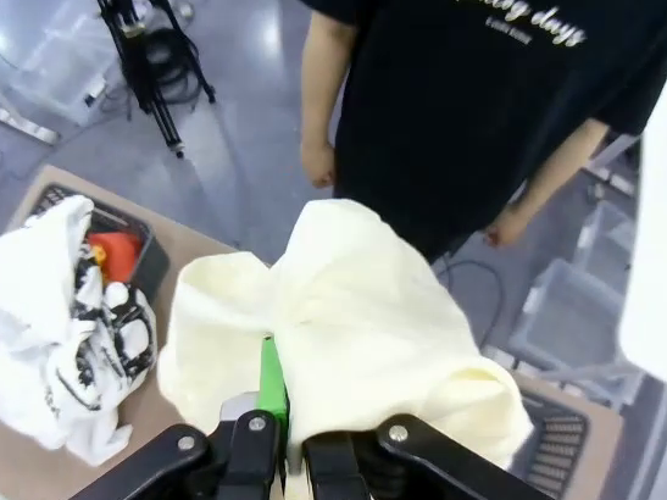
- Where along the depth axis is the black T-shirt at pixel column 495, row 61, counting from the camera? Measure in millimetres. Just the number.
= 430
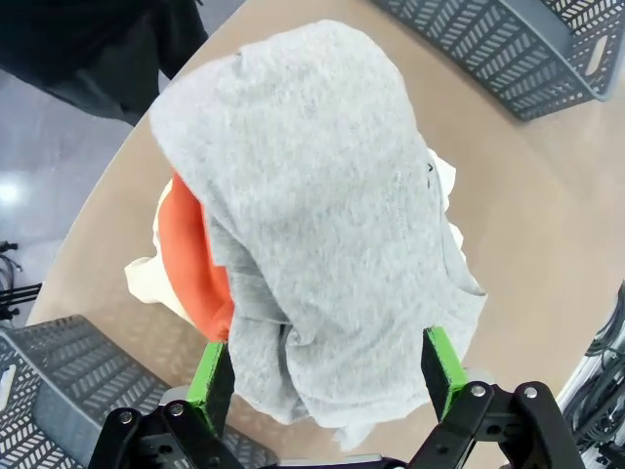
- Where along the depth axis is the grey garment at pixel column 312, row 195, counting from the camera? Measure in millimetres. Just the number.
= 157
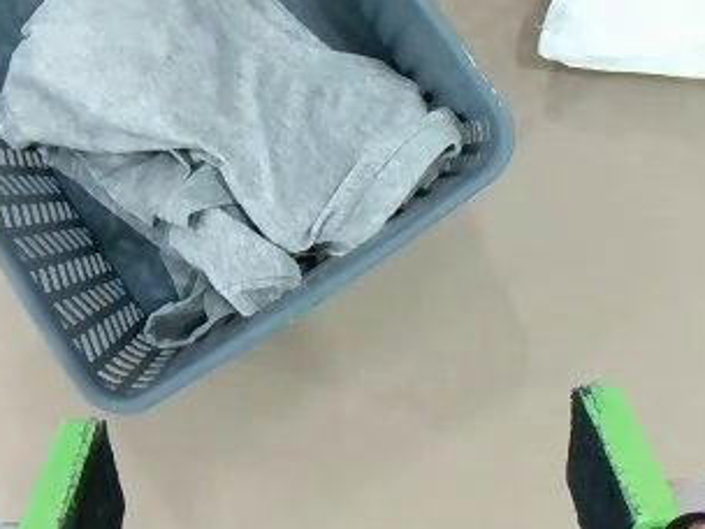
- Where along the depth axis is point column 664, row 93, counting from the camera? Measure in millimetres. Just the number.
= 476
